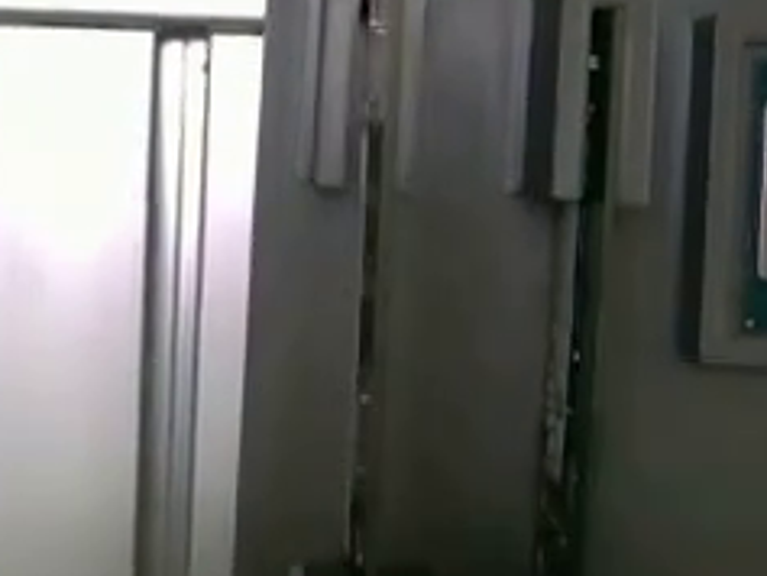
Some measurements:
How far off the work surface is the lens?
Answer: The lens's height over the work surface is 228 millimeters.
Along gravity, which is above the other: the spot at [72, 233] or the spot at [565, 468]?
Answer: Of the spot at [72, 233] and the spot at [565, 468], the spot at [565, 468] is higher.
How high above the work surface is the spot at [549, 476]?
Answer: The spot at [549, 476] is 19 millimeters above the work surface.
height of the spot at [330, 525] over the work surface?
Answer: Relative to the work surface, the height of the spot at [330, 525] is 16 millimeters.
